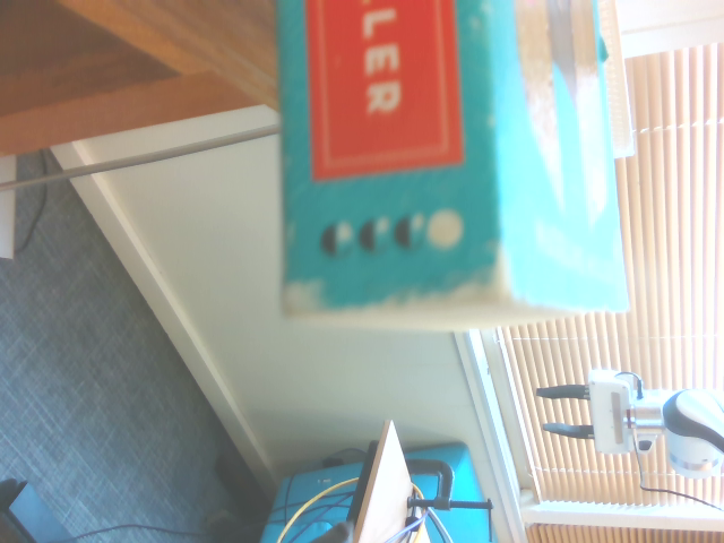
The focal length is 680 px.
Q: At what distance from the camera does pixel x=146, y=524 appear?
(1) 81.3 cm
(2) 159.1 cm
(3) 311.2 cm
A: (2) 159.1 cm
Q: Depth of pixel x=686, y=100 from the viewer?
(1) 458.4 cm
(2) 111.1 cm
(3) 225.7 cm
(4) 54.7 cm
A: (2) 111.1 cm
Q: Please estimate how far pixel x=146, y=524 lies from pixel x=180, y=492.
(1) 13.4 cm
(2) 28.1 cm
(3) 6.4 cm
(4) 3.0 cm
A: (1) 13.4 cm
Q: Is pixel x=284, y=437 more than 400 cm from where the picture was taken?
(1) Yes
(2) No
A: (2) No
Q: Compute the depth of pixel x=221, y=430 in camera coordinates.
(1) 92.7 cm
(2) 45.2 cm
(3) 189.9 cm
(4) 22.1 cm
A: (3) 189.9 cm
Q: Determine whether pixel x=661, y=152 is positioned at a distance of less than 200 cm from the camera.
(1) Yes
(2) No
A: (1) Yes
